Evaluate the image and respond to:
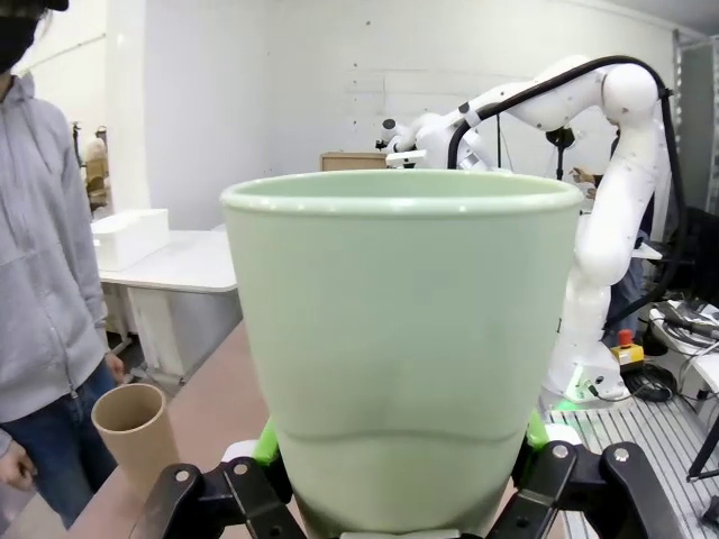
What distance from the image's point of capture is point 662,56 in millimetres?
2697

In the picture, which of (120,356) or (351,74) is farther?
(351,74)

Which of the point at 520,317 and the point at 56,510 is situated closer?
the point at 520,317

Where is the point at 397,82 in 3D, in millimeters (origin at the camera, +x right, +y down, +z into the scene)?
(305, -1652, 3153)

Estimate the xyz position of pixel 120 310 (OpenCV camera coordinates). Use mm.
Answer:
(-1638, 217, 2445)

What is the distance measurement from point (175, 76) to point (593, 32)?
3.394 metres

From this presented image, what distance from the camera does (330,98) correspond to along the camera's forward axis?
3.255 m

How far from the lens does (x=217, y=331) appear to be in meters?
2.563

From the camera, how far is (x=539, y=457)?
0.093 meters

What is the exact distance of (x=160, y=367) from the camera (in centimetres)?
223.0

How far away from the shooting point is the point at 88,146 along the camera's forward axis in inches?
86.26

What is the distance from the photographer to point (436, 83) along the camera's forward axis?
3123mm

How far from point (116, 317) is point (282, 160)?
193.7cm

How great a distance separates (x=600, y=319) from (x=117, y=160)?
6.913ft

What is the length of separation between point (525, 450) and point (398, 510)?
0.142 feet

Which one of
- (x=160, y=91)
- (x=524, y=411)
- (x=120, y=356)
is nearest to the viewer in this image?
(x=524, y=411)

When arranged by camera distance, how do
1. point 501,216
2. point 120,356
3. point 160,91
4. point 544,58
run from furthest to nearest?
point 544,58 → point 120,356 → point 160,91 → point 501,216

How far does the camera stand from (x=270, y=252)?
2.56 inches

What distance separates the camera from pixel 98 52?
9.833 feet

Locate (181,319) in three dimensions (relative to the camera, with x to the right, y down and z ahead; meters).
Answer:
(-1.021, 0.232, 2.160)

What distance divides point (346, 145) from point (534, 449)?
11.532ft

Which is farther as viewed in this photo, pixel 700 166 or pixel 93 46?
pixel 93 46

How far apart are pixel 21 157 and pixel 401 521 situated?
761 mm
